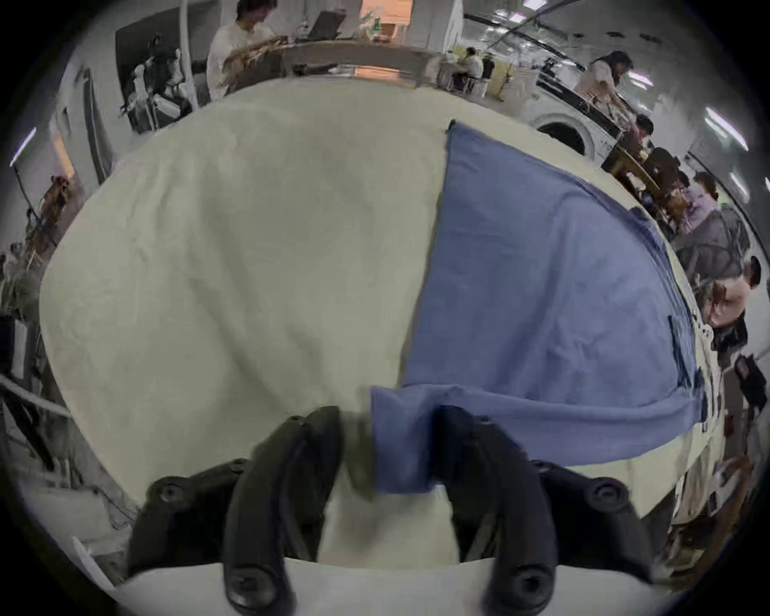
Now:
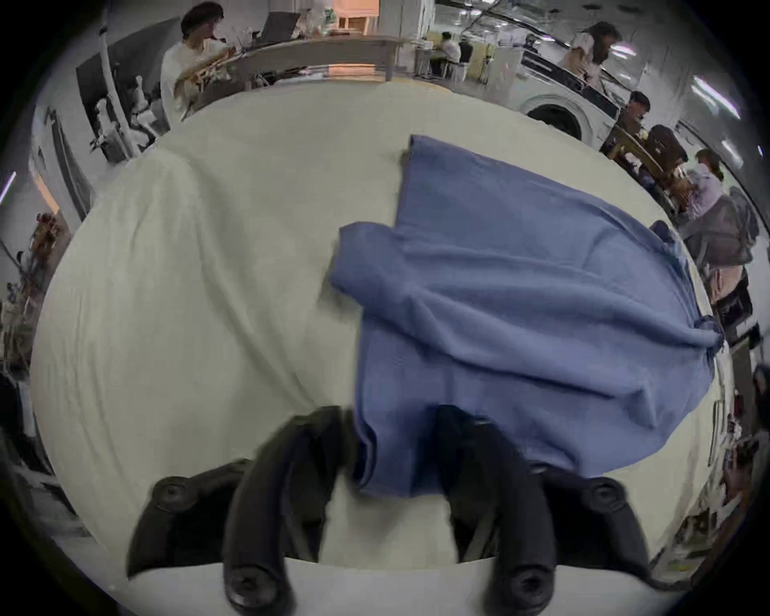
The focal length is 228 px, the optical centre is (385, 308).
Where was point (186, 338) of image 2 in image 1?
[310, 177]
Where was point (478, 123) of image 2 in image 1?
[492, 125]
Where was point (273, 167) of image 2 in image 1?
[358, 121]
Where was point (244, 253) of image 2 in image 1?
[353, 150]
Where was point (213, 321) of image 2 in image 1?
[335, 172]
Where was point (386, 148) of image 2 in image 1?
[431, 126]
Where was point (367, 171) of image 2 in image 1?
[422, 133]
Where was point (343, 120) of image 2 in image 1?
[398, 107]
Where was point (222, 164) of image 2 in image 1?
[312, 114]
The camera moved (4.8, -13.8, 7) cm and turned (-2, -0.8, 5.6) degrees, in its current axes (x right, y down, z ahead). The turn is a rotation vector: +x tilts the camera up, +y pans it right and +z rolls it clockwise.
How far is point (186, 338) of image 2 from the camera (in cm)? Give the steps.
In image 1: (310, 177)
Lens distortion: too large to triangulate
Depth by eye ≈ 10.8 cm
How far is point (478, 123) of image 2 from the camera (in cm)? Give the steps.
In image 1: (492, 125)
Lens distortion: too large to triangulate
Depth by eye ≈ 29.6 cm
